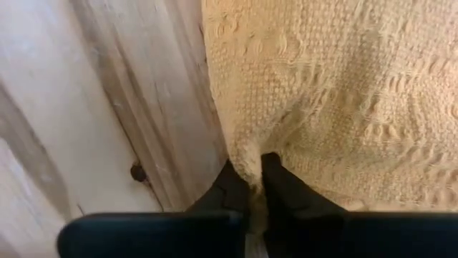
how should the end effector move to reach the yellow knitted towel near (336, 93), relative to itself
Right by 0.033 m, then up by 0.036 m, then back by 0.002 m.
